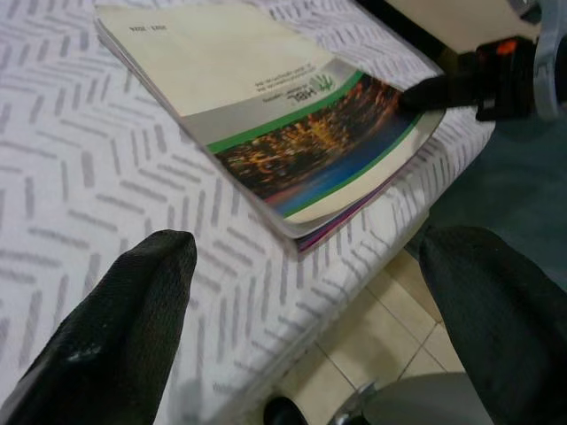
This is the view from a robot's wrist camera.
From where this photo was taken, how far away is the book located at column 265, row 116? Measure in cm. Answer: 28.6 cm
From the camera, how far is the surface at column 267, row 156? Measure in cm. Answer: 26.4 cm
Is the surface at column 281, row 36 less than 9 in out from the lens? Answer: no
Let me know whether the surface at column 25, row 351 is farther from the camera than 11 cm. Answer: yes
